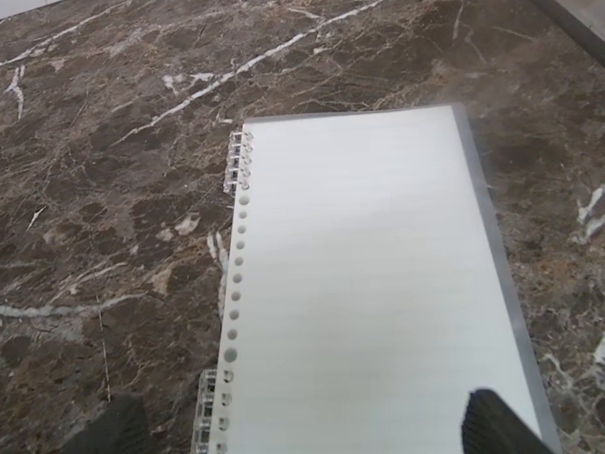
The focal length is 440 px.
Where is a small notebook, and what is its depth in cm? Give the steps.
Location: (370, 321)
Opposite edges: (223, 315), (521, 315)
Apparent size = 521 - 223 = 298 px
Real size ≈ 15.1 cm
Depth = focal length · real size / apparent size = 440 · 15.1 / 298 = 22.3 cm
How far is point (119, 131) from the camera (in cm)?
33.2
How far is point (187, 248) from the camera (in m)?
0.266
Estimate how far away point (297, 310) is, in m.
0.229
